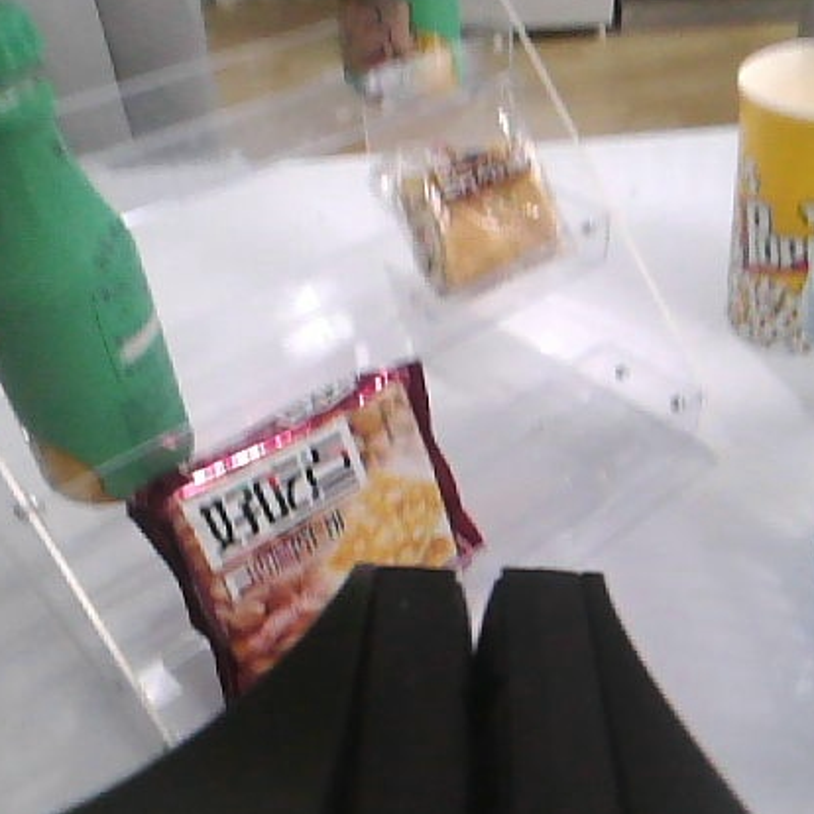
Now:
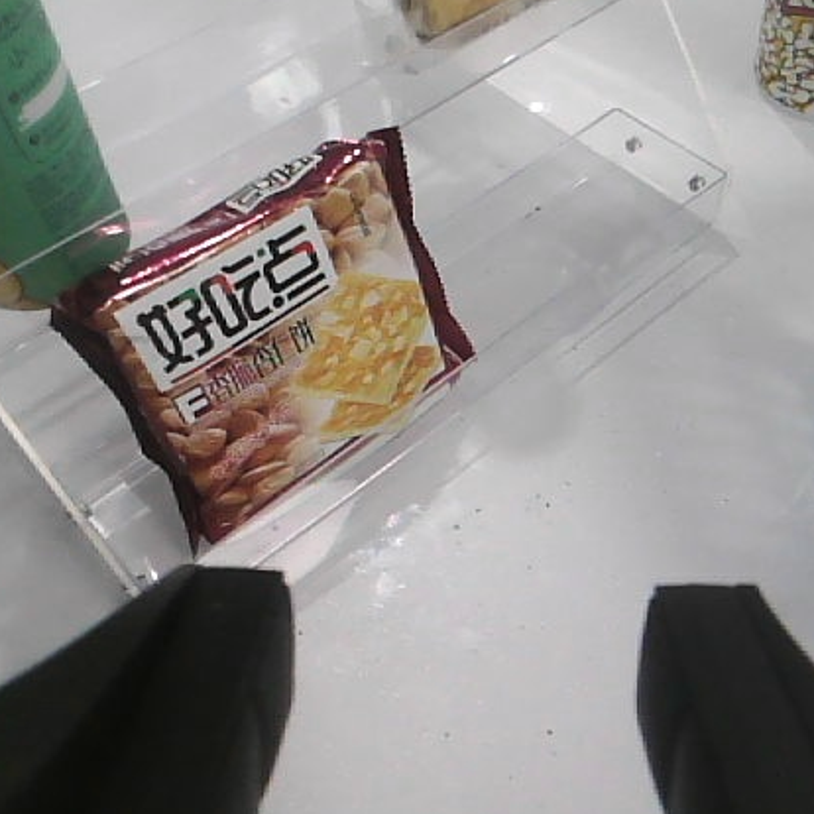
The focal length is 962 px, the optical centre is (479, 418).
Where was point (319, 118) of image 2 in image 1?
[353, 355]
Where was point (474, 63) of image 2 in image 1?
[485, 312]
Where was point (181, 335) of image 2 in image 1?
[234, 523]
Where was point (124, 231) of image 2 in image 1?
[190, 439]
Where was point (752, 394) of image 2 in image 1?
[735, 583]
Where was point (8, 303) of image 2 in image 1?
[87, 500]
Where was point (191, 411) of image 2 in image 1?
[237, 589]
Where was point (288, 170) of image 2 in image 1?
[328, 393]
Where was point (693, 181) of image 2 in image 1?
[675, 402]
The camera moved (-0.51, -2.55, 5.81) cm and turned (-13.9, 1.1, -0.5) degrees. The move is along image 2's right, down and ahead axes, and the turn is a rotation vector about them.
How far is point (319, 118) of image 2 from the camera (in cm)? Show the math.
Same point in image 1: (353, 355)
Lens distortion: small
Corrected for the turn = (353, 355) rotated by (13.9, -1.1, 0.5) degrees = (329, 110)
Disparity in x = 329 - 319 = 10 px
Pixels from centre = 329 - 479 = -150 px
Depth = (focal length · move right - pixels from centre · move ahead) / disparity = (962 · (-0.51) - (-150) · 5.81) / 10 = (-490.62 - (-871.5)) / 10 = 380.88 / 10 = 38.1 cm
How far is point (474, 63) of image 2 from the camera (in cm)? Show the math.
Same point in image 1: (485, 312)
Lens distortion: small
Corrected for the turn = (485, 312) rotated by (13.9, -1.1, 0.5) degrees = (468, 64)
Disparity in x = 468 - 474 = -6 px, too small to triangulate
Depth ≈ 43.2 cm
